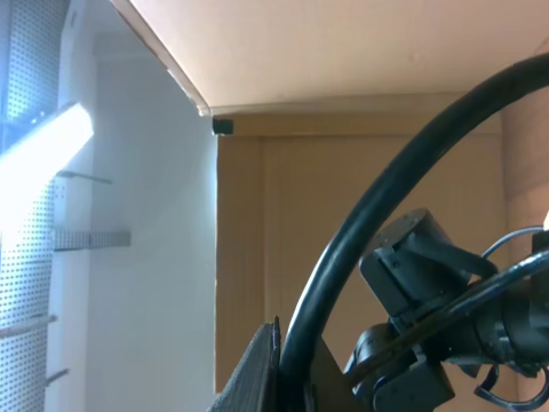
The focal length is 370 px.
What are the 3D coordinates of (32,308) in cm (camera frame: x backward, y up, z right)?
(-245.8, -66.5, -156.8)

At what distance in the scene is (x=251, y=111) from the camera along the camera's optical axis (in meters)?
1.07

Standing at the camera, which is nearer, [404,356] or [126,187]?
[404,356]

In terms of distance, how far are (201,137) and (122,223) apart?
91.4cm

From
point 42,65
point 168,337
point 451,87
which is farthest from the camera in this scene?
point 168,337

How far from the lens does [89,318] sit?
2937mm

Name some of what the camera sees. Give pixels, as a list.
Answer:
- cord [408,172]

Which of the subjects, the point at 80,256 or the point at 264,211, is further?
the point at 80,256

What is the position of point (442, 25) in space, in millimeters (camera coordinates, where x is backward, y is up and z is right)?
(-662, 331, 308)

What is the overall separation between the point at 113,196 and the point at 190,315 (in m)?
1.11

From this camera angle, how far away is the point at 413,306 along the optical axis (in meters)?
0.28

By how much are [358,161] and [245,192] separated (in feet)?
1.08

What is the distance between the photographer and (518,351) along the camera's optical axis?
23.1 centimetres

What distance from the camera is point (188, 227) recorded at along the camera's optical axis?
2.87 metres

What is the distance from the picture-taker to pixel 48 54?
97.52 inches

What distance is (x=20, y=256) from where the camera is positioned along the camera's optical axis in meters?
2.39

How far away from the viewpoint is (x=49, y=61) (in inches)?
97.65

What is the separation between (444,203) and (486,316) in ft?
2.37
